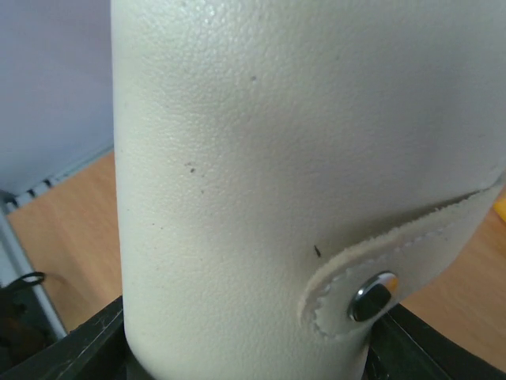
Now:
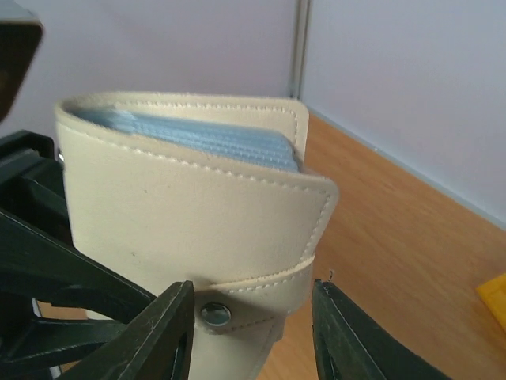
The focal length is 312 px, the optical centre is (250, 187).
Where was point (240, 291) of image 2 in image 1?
moved
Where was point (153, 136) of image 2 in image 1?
moved
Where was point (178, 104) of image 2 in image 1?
moved
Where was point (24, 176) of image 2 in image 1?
moved
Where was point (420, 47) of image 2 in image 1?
out of view
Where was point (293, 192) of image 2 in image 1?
moved
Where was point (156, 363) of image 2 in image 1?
on the gripper
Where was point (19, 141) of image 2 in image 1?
moved
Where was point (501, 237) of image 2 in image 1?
out of view
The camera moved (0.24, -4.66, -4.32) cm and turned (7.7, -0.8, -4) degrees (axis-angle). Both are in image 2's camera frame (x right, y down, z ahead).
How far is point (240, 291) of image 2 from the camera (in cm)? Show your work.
Match in image 1: it moved, so can't triangulate
Estimated depth ≈ 9.8 cm
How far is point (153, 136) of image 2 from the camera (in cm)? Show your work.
Match in image 1: it moved, so can't triangulate
Estimated depth ≈ 8.7 cm
